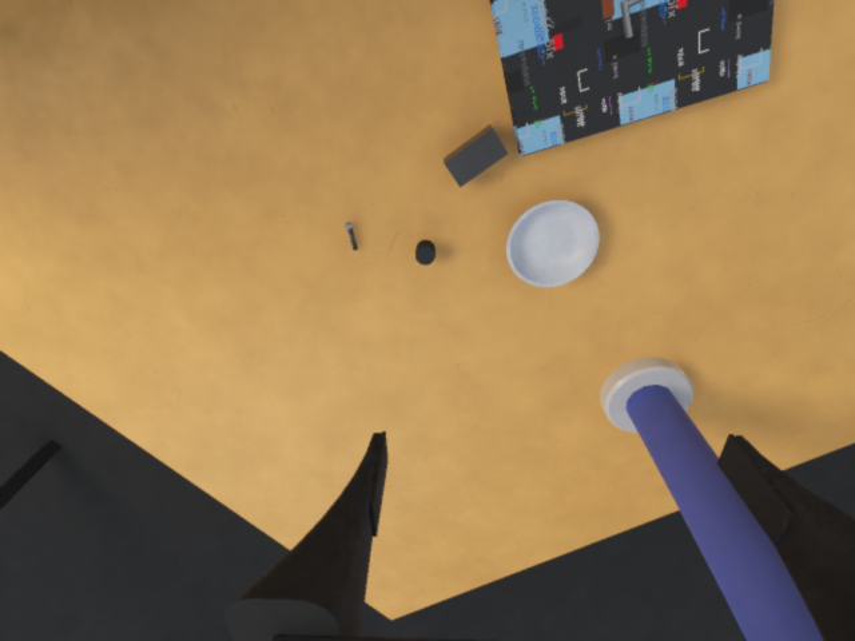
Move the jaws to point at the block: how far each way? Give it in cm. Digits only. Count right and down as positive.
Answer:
(-0.9, -3.9)
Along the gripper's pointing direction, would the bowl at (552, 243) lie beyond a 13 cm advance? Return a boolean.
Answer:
True
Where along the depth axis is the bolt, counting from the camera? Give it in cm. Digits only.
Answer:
39.0
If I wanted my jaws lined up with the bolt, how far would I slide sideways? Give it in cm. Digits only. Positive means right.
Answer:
-11.4
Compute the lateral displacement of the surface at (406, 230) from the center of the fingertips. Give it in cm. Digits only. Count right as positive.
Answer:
-6.5
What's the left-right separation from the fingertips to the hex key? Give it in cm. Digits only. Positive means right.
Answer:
8.9
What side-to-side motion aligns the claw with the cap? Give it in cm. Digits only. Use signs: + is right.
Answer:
-4.7
